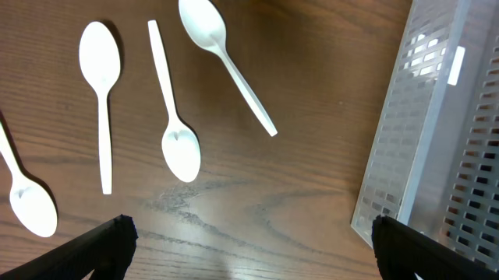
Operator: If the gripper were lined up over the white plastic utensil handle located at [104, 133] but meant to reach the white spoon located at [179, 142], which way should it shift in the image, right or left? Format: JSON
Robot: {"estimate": "right"}
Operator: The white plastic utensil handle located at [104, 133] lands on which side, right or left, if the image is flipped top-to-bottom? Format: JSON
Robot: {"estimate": "left"}
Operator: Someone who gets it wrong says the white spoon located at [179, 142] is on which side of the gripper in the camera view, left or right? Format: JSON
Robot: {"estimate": "right"}
